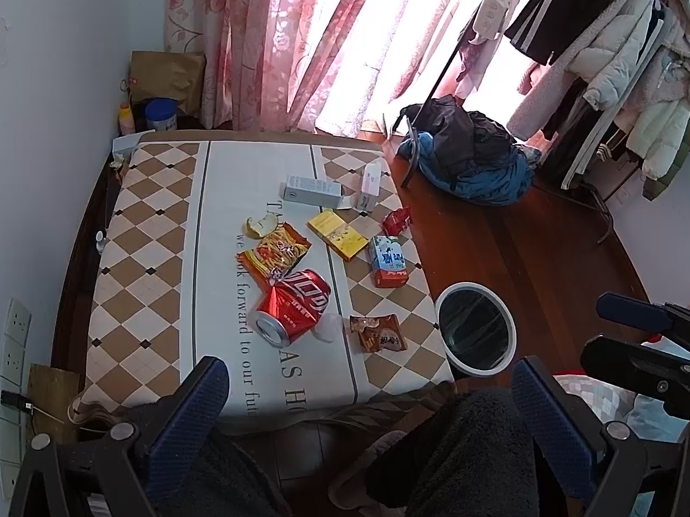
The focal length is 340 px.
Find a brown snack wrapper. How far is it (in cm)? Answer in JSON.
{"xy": [378, 333], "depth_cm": 50.1}
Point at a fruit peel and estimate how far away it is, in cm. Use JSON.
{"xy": [258, 227], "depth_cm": 56.1}
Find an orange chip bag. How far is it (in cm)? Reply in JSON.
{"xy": [278, 252], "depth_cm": 53.4}
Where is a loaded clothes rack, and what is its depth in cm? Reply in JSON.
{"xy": [617, 49], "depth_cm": 78.1}
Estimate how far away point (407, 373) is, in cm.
50.6
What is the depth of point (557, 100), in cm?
111.4
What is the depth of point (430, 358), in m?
0.534
